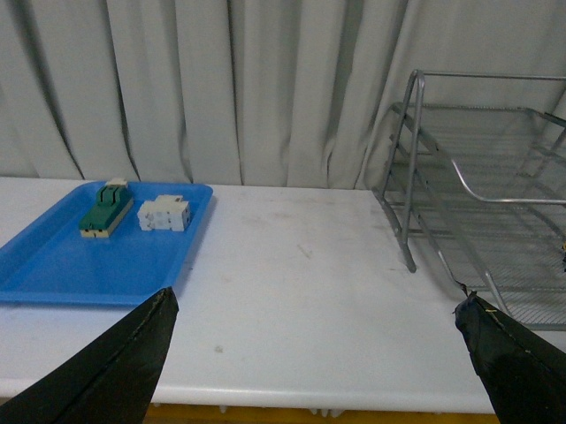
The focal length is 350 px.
Depth of the white table at (301, 291) from the viewer, in inches? Round it. Say it as you would aloud.
Nineteen inches
Width of the white block at (163, 215) greater than 5 inches? Answer yes or no.
No
To grasp the green-topped block at (105, 210), what opening width is needed, in inches? Round it. Say it as you would aloud.
Two inches
How far does the camera sit from the blue tray at (54, 264), in inches? Round it. Say it as you would aloud.
Twenty-one inches
